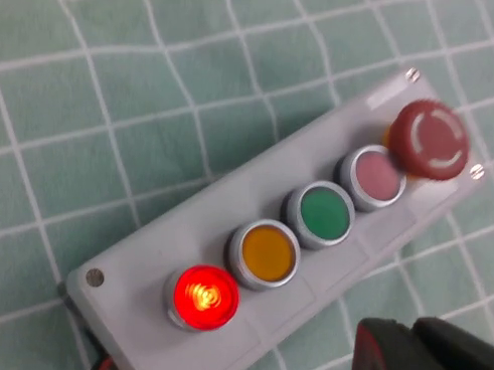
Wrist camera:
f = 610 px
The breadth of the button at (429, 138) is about 0.037 meters.
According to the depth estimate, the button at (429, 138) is 0.270 meters from the camera.
